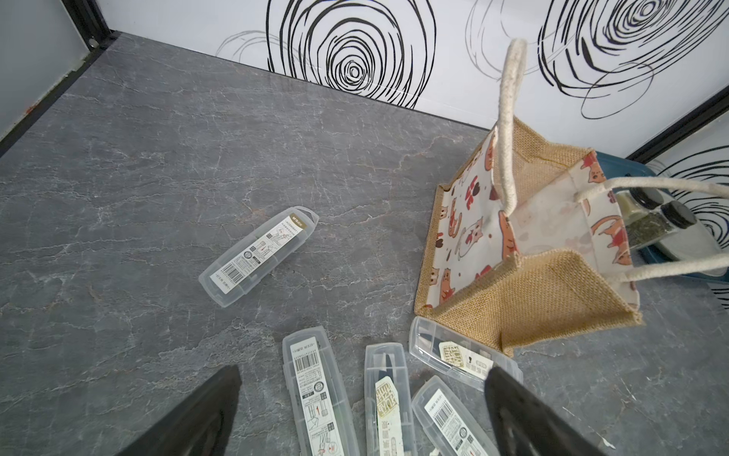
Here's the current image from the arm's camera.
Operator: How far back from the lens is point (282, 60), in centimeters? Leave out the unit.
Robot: 48.8
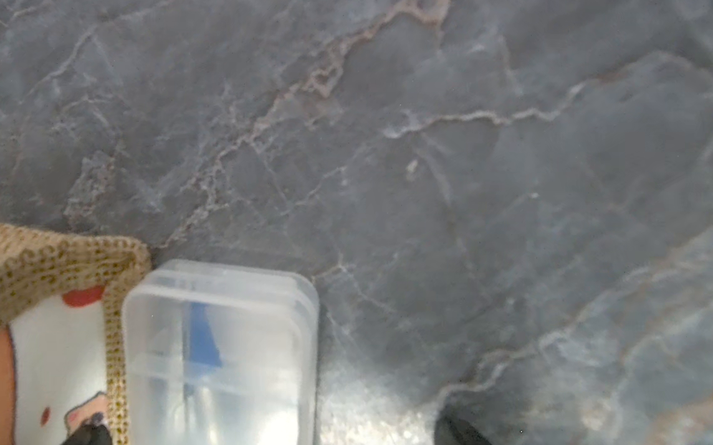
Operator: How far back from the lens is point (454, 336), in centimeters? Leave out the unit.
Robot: 9.7
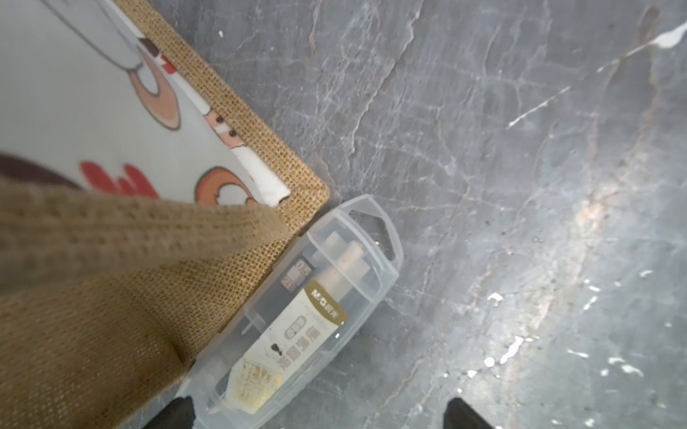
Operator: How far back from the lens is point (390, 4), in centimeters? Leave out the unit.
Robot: 13.7
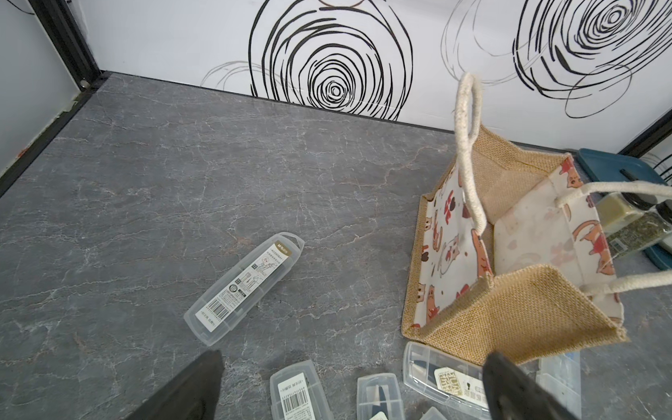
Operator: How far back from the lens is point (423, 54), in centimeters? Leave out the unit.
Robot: 49.9
